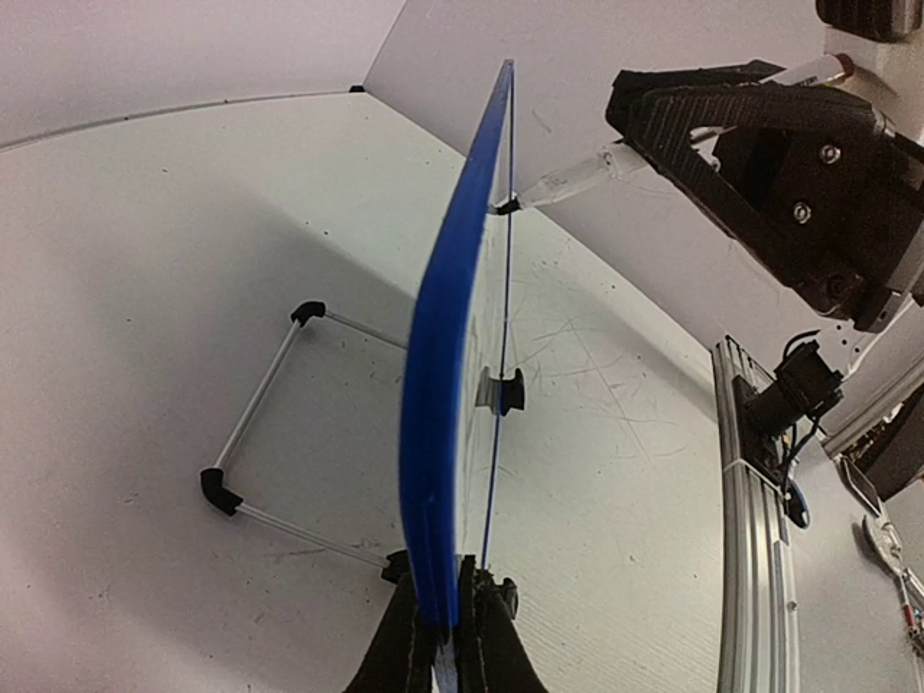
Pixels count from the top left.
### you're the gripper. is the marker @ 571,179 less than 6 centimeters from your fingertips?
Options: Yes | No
No

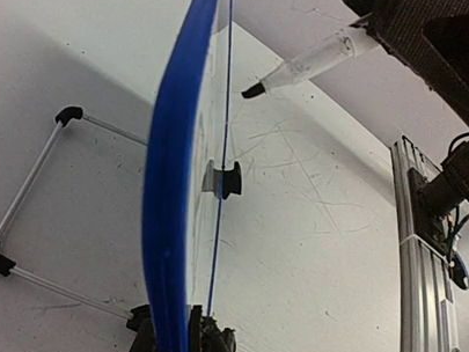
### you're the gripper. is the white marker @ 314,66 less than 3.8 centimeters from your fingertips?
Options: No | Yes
No

